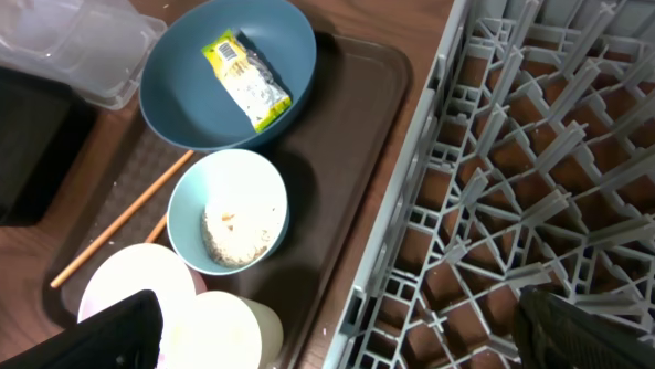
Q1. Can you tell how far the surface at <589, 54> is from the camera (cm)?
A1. around 35.0 centimeters

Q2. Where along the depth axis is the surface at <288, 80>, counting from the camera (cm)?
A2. around 41.6 centimeters

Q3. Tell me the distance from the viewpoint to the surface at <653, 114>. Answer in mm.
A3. around 279 millimeters

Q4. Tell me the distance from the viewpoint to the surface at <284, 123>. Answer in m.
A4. around 0.370 meters

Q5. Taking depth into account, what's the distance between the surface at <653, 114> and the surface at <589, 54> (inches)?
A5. around 4.0 inches

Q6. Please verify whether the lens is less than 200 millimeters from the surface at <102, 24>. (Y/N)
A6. N

